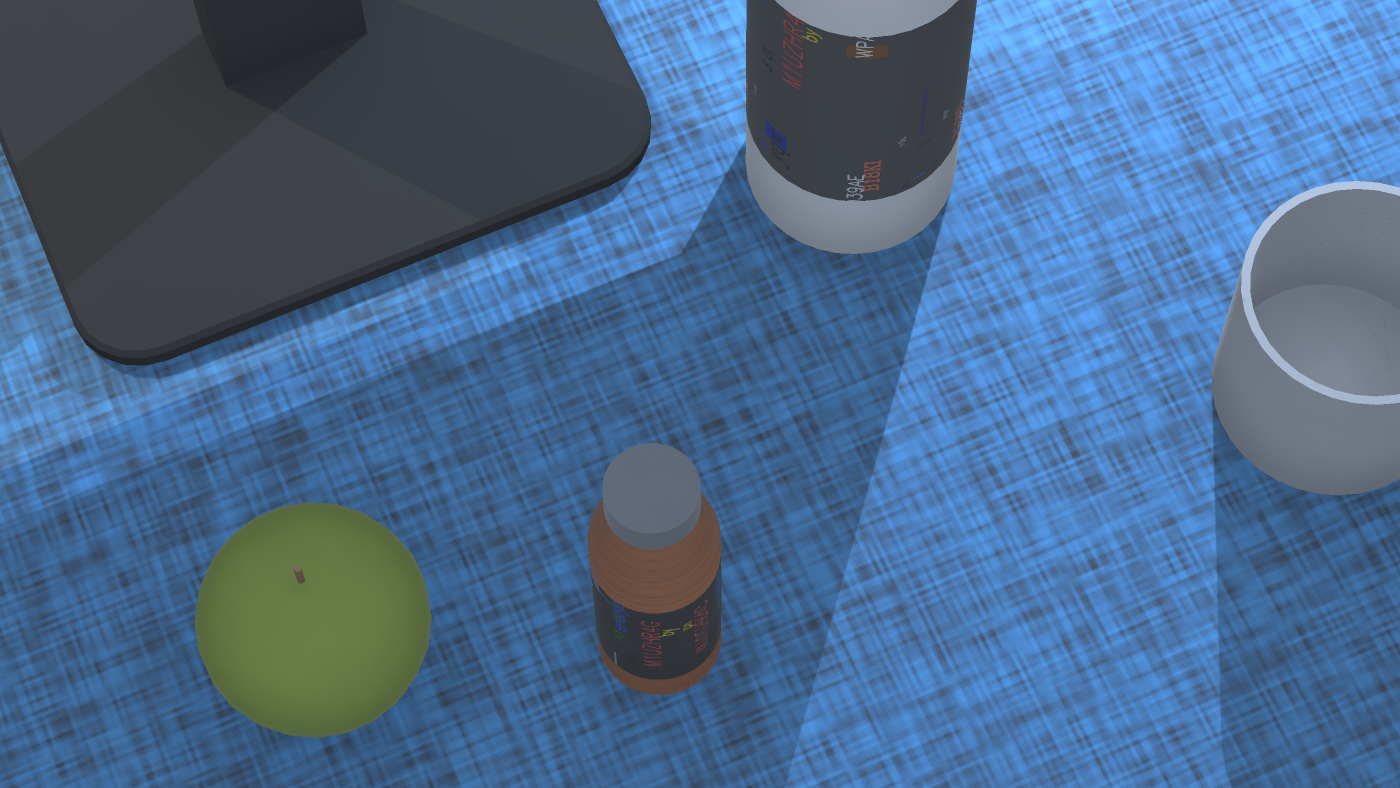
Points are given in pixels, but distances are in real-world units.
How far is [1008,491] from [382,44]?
11.12 inches

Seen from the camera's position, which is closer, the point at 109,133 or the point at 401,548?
the point at 401,548

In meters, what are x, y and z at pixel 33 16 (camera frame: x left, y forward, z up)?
(0.244, 1.232, 0.138)

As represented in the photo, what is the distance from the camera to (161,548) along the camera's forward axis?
1.154m

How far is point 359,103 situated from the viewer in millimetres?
1215

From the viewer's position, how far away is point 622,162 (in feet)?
3.950

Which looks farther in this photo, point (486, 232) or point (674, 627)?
point (486, 232)

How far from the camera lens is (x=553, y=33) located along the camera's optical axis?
1.227 m

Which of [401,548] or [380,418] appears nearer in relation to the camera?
[401,548]

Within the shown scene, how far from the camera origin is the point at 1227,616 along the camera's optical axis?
3.739ft

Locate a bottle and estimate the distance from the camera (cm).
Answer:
(656, 571), 103.9 cm

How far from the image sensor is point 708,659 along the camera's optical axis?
112.2 centimetres

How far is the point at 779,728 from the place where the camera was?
1124 millimetres

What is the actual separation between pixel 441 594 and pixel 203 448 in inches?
3.97

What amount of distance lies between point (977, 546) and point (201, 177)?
30.7 centimetres

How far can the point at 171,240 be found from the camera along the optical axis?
1192 millimetres

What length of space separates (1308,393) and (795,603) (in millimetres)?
187

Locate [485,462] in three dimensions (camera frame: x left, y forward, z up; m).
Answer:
(0.074, 1.166, -0.024)
